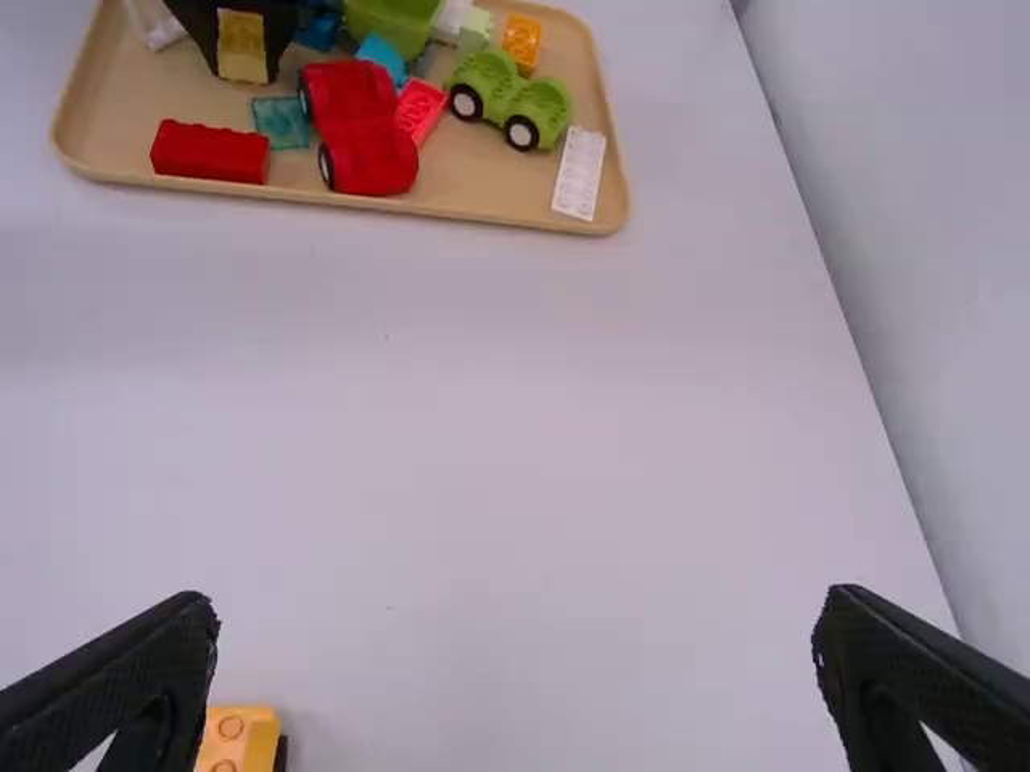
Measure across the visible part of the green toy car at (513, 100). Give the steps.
Physical span ~ 9.1 cm
Opposite edges: (455, 70), (565, 128)
Apparent span = sqrt((565 - 455)**2 + (128 - 70)**2) = 124 px
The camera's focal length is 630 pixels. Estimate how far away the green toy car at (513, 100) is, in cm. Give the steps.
Distance = focal length * physical span / apparent span = 630 * 9.1 / 124 = 46.2 cm
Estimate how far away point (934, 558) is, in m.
0.425
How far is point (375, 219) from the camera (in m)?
0.420
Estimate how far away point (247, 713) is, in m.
0.253
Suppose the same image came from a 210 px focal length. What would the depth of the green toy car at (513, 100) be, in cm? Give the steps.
Distance = focal length * physical span / apparent span = 210 * 9.1 / 124 = 15.4 cm
